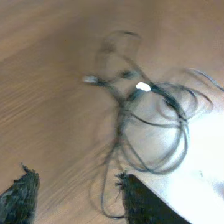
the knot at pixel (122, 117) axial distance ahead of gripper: 28.3 centimetres
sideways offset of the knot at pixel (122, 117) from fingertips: right 7.4 centimetres
